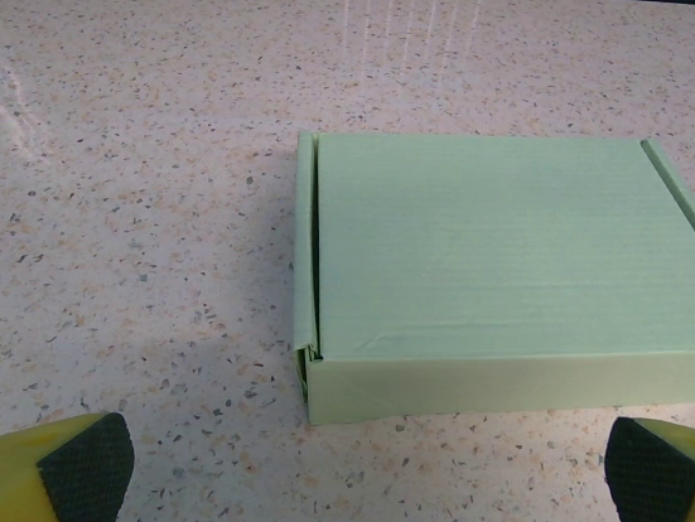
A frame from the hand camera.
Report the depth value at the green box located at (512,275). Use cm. approx. 15.9 cm
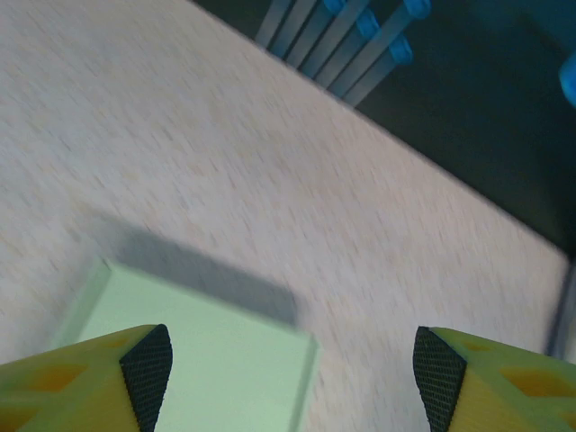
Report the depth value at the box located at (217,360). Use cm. approx. 21.0 cm
